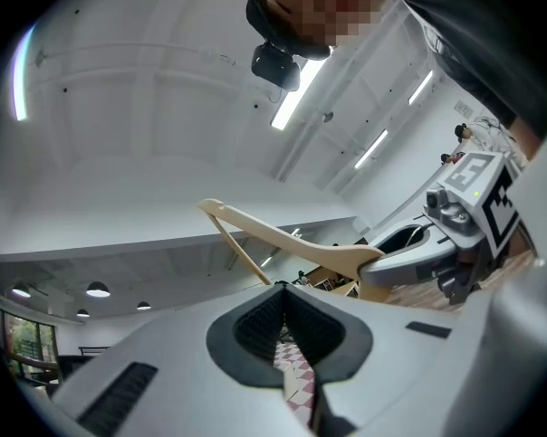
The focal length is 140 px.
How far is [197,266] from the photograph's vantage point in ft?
16.984

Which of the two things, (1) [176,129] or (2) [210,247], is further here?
(2) [210,247]

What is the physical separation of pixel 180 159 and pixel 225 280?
562.5 centimetres

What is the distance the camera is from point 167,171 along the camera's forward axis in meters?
1.886

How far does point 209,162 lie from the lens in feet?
8.134

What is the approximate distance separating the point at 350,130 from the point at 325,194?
192.3cm

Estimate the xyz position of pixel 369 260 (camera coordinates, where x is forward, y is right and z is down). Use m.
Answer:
(0.121, 0.100, 0.044)

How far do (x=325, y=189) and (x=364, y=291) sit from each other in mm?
4485

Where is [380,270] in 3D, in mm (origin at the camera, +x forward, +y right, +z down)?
(102, 99, 49)

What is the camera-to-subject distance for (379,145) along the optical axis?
3.076 m

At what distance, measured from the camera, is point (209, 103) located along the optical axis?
168.6 cm

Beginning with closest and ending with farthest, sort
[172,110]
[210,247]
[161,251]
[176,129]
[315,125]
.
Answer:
[172,110] < [176,129] < [315,125] < [161,251] < [210,247]

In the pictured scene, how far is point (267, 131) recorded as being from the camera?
2411mm

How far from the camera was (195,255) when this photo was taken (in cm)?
450.2

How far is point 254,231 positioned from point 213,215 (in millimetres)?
62

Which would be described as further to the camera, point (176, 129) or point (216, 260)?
point (216, 260)

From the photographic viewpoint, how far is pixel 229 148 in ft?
7.982

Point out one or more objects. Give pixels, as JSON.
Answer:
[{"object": "hanger", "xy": [286, 242]}]
